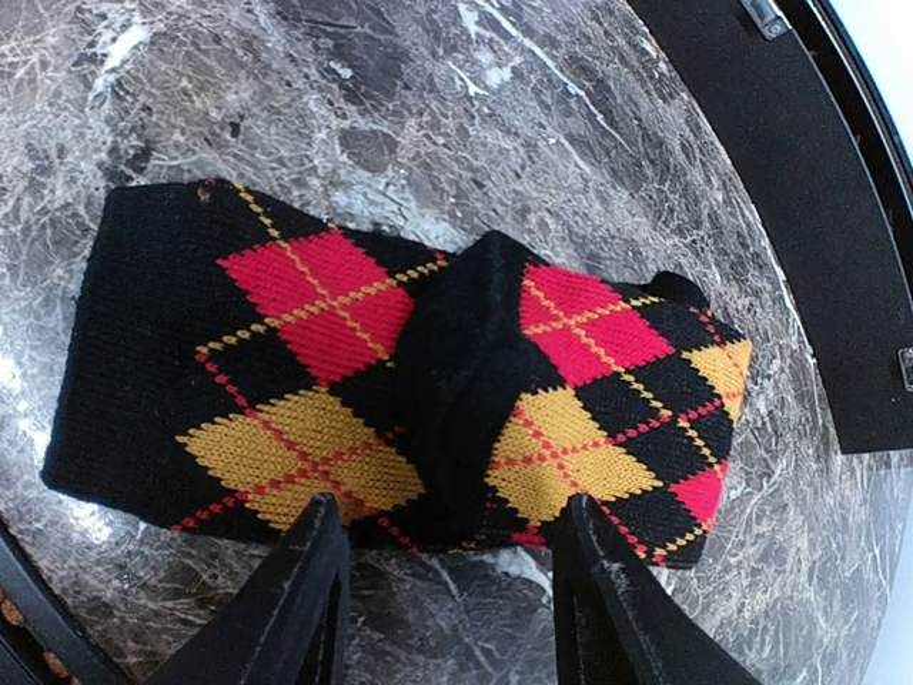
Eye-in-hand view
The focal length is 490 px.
**How far does the small silver latch at (772, 22) sit from the gripper fingertips, in metres?**
Distance is 0.274 m.

